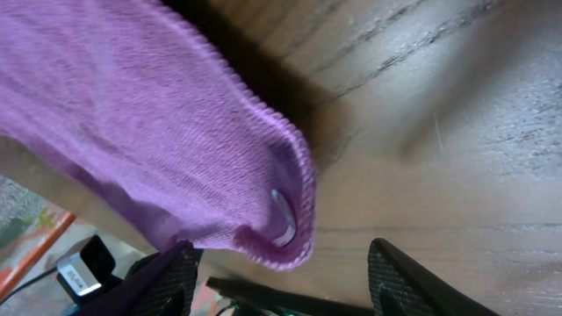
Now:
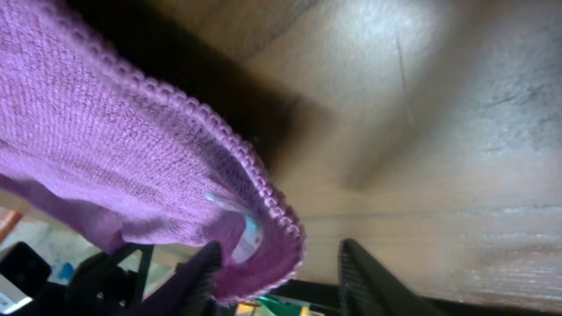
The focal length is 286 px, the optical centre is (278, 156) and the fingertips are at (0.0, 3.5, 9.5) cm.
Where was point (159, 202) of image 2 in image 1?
[224, 207]
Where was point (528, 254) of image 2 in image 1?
[550, 274]
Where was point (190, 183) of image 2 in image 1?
[257, 191]
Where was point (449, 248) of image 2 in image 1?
[478, 266]
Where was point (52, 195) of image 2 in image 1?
[127, 197]
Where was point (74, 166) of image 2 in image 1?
[164, 170]
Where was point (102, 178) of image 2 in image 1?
[183, 182]
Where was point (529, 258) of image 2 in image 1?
[551, 278]
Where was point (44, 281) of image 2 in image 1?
[109, 273]
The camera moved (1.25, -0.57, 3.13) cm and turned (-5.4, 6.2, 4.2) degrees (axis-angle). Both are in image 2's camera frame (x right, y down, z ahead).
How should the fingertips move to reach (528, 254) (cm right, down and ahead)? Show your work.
In image 1: (550, 274)
Lens distortion: small
Without the rotation = (550, 274) rotated by (5.4, -6.2, -4.2) degrees = (496, 218)
Disparity in y = 218 - 254 = -36 px
Pixels from centre = 218 - 156 = 62 px
Depth = (focal length · move down - pixels from centre · move ahead) / disparity = (286 · (-0.57) - 62 · 3.13) / (-36) = (-163.02 - 194.06) / (-36) = -357.08 / (-36) = 9.9 cm
Right of the camera ≈ 8.8 cm
Down from the camera ≈ 3.5 cm
From the fingertips = (right, down, depth) - fingertips = (8.8, 3.5, 9.9) - (0.0, 3.5, 9.5) = (8.8, 0.0, 0.4) cm
Would closing now pinch that exact spot? no
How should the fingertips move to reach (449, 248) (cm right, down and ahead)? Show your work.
In image 1: (478, 266)
Lens distortion: small
Without the rotation = (478, 266) rotated by (5.4, -6.2, -4.2) degrees = (436, 218)
Disparity in y = 218 - 248 = -30 px
Pixels from centre = 218 - 156 = 62 px
Depth = (focal length · move down - pixels from centre · move ahead) / disparity = (286 · (-0.57) - 62 · 3.13) / (-30) = (-163.02 - 194.06) / (-30) = -357.08 / (-30) = 11.9 cm
Right of the camera = (x - centre x) · depth / focal length = (449 - 278) · 11.9 / 286 = 7.1 cm
Down from the camera = (y - centre y) · depth / focal length = (248 - 156) · 11.9 / 286 = 3.8 cm
From the fingertips = (right, down, depth) - fingertips = (7.1, 3.8, 11.9) - (0.0, 3.5, 9.5) = (7.1, 0.3, 2.4) cm
Would closing now pinch that exact spot? no
